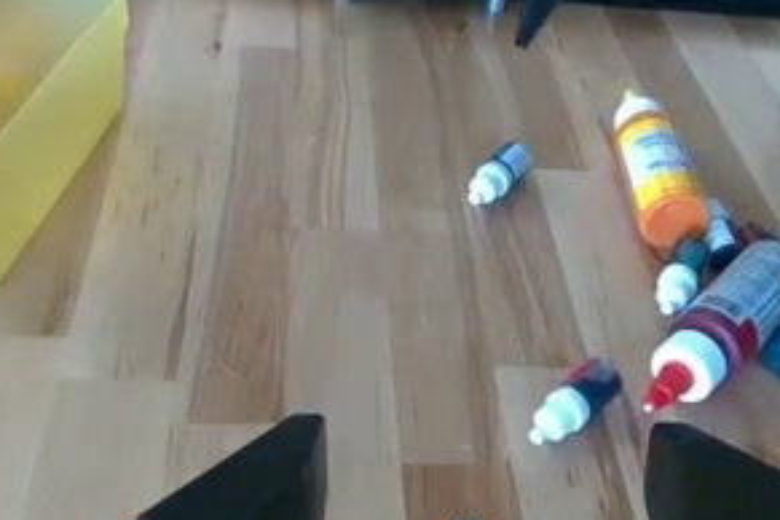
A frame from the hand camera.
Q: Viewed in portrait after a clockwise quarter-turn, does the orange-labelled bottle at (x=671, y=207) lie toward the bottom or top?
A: Bottom.
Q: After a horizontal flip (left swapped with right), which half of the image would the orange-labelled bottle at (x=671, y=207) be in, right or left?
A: Left.
